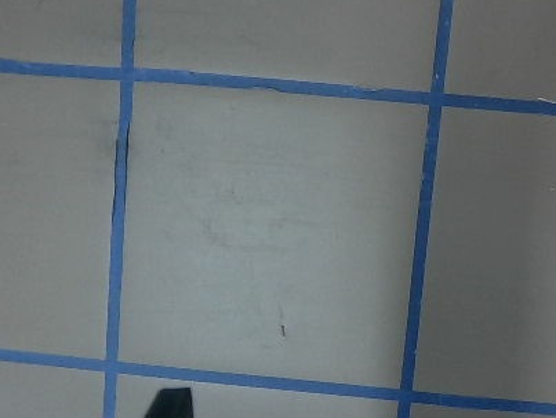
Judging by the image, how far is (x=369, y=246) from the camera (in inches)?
19.78

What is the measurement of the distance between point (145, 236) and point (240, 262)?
0.079m

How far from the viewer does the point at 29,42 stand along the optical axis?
1.678ft

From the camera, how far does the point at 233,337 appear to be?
0.529 m

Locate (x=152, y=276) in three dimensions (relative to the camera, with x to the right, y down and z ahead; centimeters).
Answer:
(-10.0, 5.4, 52.9)

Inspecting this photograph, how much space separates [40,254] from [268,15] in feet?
0.870

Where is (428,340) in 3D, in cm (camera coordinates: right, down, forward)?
(12.0, 10.5, 50.8)

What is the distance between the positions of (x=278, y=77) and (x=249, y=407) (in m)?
0.268

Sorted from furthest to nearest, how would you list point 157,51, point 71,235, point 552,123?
point 71,235 > point 157,51 > point 552,123

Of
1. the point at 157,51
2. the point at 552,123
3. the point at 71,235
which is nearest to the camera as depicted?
the point at 552,123

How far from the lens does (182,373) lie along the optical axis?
539 mm

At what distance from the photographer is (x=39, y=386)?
1.829 feet

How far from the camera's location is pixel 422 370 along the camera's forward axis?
1.683 feet

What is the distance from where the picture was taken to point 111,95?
1.673 feet

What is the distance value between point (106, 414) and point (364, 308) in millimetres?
232

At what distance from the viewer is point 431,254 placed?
1.631 ft

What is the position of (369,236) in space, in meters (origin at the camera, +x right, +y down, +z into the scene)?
(0.072, 0.022, 0.501)

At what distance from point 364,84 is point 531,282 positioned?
0.203m

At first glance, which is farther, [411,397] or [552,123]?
[411,397]

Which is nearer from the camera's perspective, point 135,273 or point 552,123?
point 552,123

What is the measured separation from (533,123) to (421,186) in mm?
98

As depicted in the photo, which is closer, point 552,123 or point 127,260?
point 552,123

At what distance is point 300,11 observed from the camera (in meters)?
0.480
